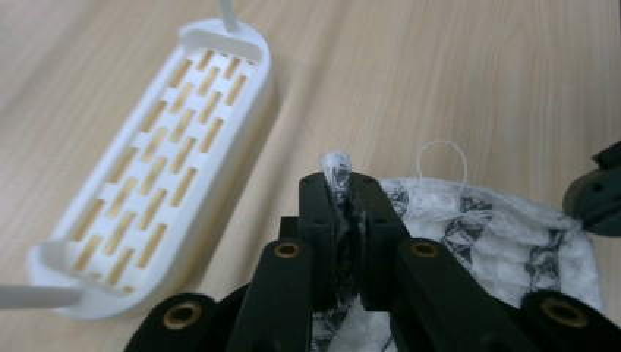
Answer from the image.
Seen from the camera, point (x=112, y=96) lies at a depth of 197mm.
The depth at point (x=37, y=169) is 179mm.
The front-to-back separation from point (x=229, y=220) back to point (x=447, y=30) is 45mm.
In this photo, of point (x=82, y=302) and point (x=281, y=247), the more distant one is point (x=82, y=302).
In this image, the depth of point (x=112, y=283) is roughly 140mm.
